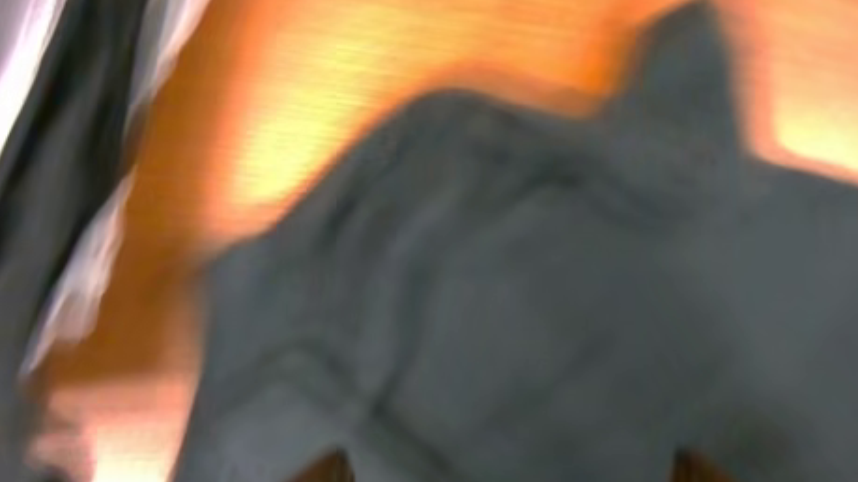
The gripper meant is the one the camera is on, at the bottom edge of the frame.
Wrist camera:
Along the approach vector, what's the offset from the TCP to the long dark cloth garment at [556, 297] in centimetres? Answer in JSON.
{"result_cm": 15.9}

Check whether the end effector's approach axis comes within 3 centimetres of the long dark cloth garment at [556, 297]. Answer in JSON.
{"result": false}

